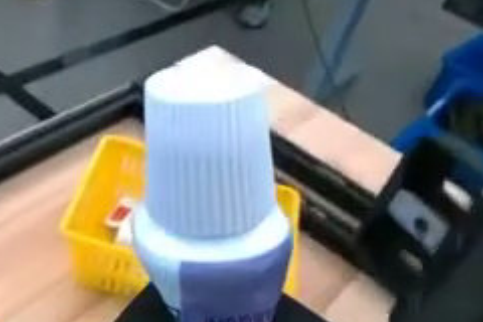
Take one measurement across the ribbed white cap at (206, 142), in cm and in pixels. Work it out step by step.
Real span ≈ 1.5 cm
Edge pixels: (147, 142), (268, 142)
Apparent span = 268 - 147 = 121 px
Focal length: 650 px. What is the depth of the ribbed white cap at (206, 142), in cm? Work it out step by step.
Depth = focal length × real span / apparent span = 650 × 1.5 / 121 = 8.1 cm
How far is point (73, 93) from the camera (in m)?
2.141
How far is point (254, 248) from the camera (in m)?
0.080
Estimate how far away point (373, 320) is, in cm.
48.1
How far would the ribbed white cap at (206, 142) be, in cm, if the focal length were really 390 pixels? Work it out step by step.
Depth = focal length × real span / apparent span = 390 × 1.5 / 121 = 4.8 cm
